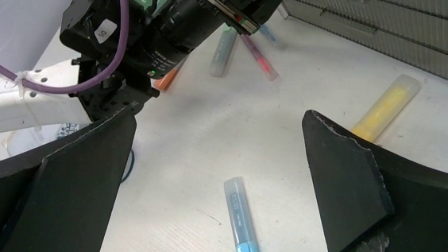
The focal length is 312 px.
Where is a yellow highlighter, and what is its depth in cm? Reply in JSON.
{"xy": [385, 109], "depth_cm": 31.8}
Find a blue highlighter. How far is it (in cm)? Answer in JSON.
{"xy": [243, 225], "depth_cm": 34.1}
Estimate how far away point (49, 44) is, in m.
0.887
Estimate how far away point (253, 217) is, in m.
0.351
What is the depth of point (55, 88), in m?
0.313
